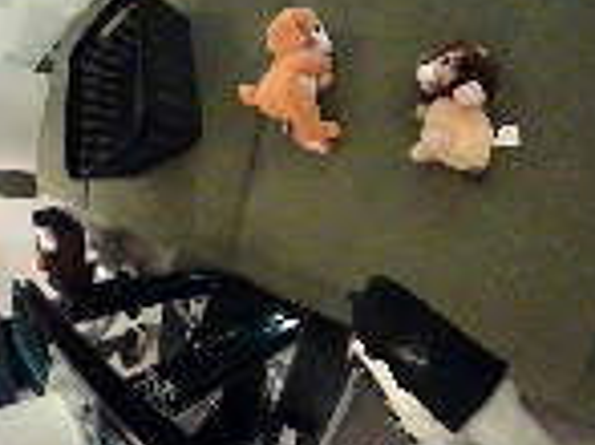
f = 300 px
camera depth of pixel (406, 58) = 400 millimeters
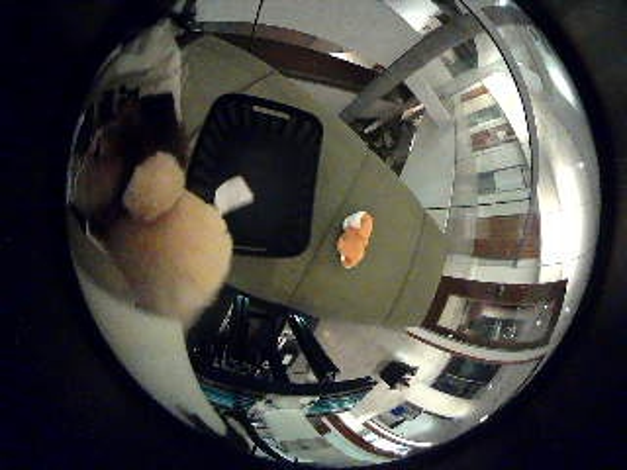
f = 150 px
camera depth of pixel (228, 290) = 422 millimeters
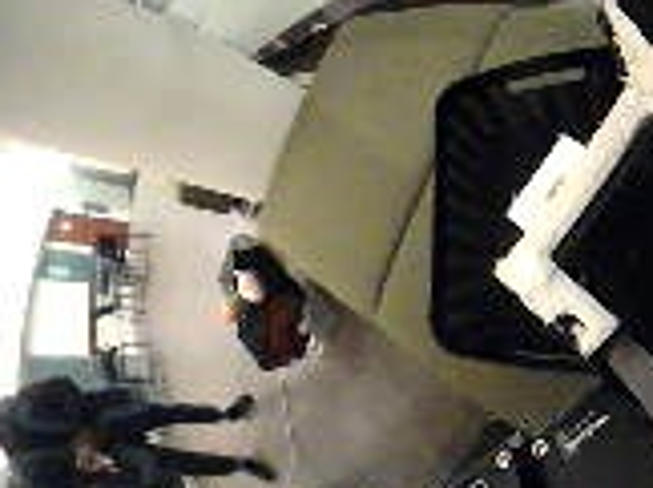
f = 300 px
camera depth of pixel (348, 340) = 1281 millimeters
